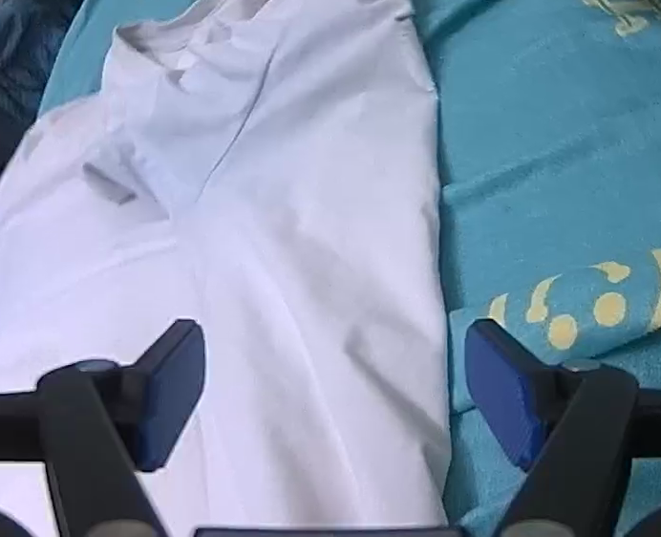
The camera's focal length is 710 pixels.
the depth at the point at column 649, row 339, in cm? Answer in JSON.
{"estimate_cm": 24}
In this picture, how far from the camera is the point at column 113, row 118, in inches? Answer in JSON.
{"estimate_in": 20}
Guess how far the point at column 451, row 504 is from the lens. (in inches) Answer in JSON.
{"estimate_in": 10}
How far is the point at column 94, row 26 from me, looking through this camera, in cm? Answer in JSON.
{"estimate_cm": 72}
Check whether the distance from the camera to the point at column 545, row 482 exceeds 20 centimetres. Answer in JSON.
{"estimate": false}
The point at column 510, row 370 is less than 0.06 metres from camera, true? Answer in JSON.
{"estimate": false}
